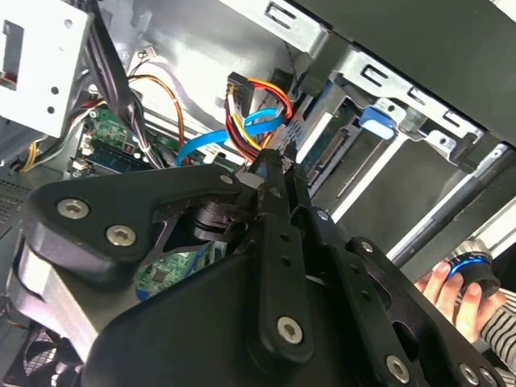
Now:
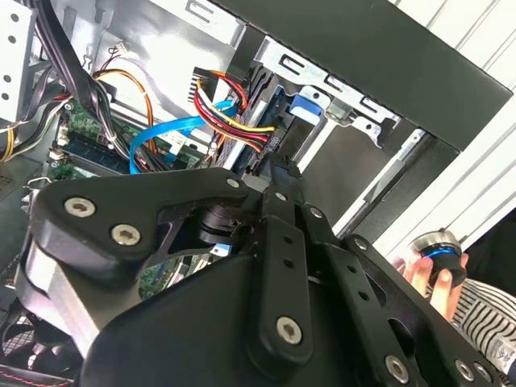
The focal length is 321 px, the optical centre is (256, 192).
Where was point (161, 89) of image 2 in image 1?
[190, 96]
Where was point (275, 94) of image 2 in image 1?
[341, 106]
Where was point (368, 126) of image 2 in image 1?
[443, 141]
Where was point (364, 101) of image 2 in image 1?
[447, 114]
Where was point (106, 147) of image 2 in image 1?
[132, 157]
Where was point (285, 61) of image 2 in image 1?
[368, 72]
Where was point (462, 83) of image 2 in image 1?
out of view
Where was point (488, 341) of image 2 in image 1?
[508, 348]
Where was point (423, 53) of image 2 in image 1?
out of view
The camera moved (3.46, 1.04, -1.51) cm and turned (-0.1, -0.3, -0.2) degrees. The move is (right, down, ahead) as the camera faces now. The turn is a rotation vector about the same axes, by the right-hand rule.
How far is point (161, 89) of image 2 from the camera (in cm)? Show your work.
In image 1: (190, 96)
Lens distortion: small
Without the rotation = (190, 96) rotated by (0.1, 0.3, 0.2) degrees = (192, 95)
Parallax in x = 192 − 161 = 31 px
Pixels from centre = 192 − 256 = -64 px
Depth = (focal length × move right − pixels from centre × move ahead) / parallax = (321 × 3.46 − (-64) × (-1.51)) / 31 = (1110.66 − 96.64) / 31 = 1014.02 / 31 = 32.7 cm
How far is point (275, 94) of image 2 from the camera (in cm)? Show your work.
In image 1: (341, 106)
Lens distortion: small
Without the rotation = (341, 106) rotated by (0.1, 0.3, 0.2) degrees = (343, 106)
Parallax in x = 343 − 275 = 68 px
Pixels from centre = 343 − 256 = 87 px
Depth = (focal length × move right − pixels from centre × move ahead) / parallax = (321 × 3.46 − 87 × (-1.51)) / 68 = (1110.66 − (-131.37)) / 68 = 1242.03 / 68 = 18.3 cm
